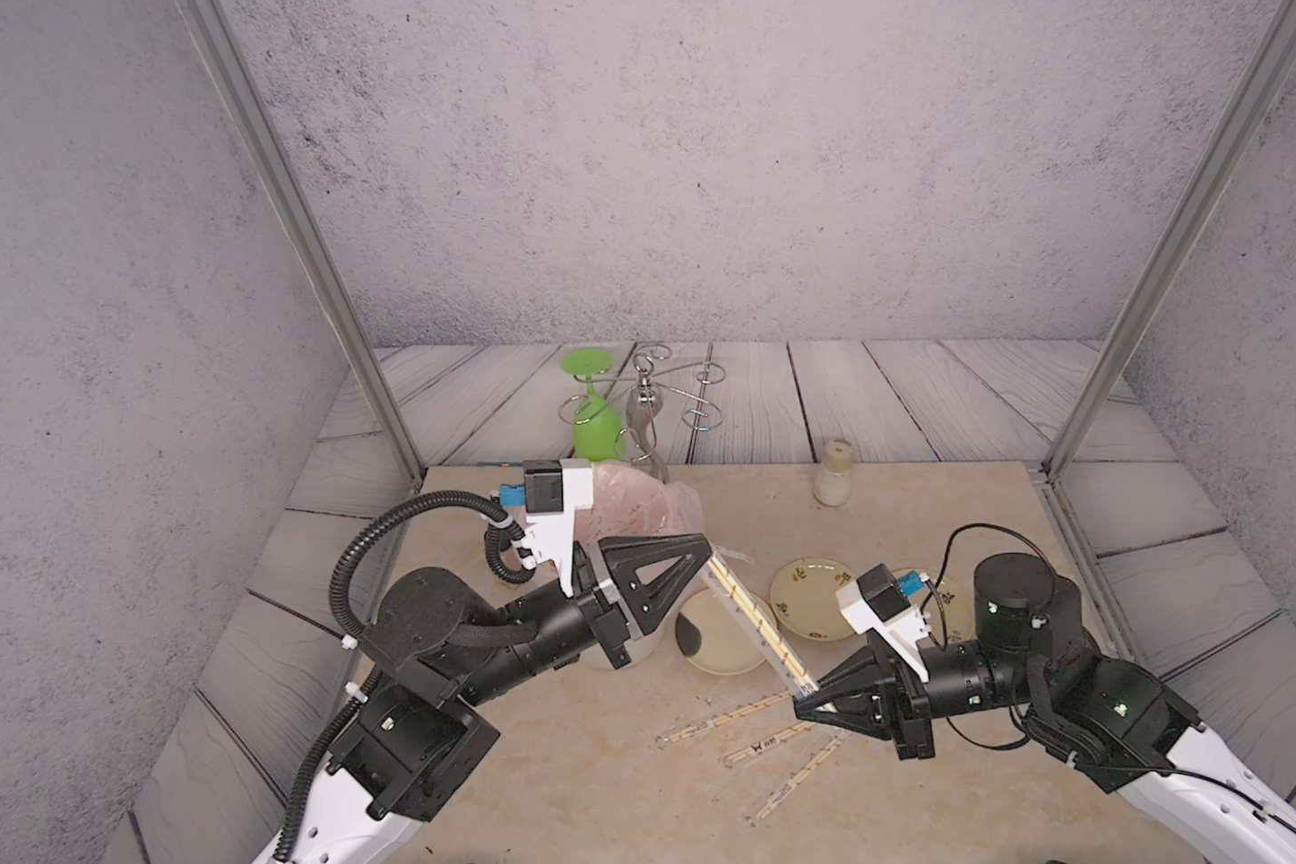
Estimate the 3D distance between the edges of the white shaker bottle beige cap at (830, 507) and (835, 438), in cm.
13.1
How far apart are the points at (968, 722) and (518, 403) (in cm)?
86.4
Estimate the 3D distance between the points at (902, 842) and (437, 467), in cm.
99.1
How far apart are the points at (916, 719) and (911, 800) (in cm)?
38.5
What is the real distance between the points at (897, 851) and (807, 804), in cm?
11.6
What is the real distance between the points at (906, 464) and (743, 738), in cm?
62.1
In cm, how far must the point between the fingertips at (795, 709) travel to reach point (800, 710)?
0.7
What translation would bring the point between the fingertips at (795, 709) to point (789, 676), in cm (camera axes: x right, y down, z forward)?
-0.7, -3.1, -1.1
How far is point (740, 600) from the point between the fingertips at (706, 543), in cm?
5.5
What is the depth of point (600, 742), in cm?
90.8
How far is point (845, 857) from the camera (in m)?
0.817
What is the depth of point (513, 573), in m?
0.485
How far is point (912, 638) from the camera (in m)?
0.538
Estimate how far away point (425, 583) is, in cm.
41.9
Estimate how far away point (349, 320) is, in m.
1.017
